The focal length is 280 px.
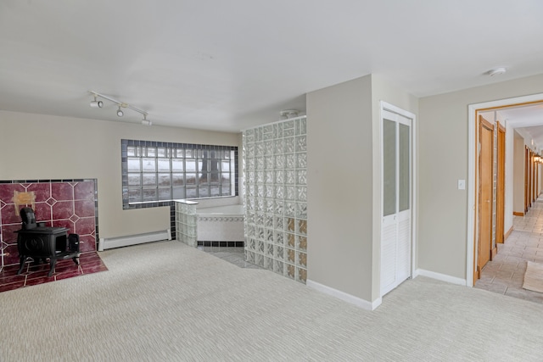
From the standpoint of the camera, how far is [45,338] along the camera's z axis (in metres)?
2.29

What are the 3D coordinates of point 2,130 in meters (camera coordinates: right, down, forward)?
(-3.97, -0.74, 4.08)

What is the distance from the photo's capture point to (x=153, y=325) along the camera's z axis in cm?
247

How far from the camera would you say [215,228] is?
5164 millimetres

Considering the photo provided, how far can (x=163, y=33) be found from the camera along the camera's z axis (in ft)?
6.08

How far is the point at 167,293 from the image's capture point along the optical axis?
3.11m

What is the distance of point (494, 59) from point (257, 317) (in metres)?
3.07

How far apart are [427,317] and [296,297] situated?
49.1 inches

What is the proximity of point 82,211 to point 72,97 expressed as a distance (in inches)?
86.5

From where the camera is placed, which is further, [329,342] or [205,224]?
[205,224]

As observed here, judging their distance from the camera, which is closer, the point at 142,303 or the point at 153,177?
the point at 142,303

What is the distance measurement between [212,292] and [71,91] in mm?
2808

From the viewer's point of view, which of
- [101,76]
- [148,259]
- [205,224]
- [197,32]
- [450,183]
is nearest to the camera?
[197,32]

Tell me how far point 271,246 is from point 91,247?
10.9 feet

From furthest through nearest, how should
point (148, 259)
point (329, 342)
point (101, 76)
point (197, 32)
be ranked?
point (148, 259) → point (101, 76) → point (329, 342) → point (197, 32)

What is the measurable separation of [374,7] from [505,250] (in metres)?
4.92

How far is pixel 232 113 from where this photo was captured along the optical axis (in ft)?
14.5

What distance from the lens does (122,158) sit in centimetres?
514

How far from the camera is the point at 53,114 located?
14.4 ft

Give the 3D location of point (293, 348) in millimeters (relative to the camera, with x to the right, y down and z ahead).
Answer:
(174, 1301, 2135)

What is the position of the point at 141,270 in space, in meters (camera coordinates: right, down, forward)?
(-1.84, 1.26, 3.89)

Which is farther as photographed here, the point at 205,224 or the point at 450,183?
the point at 205,224

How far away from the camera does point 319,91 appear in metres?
3.12
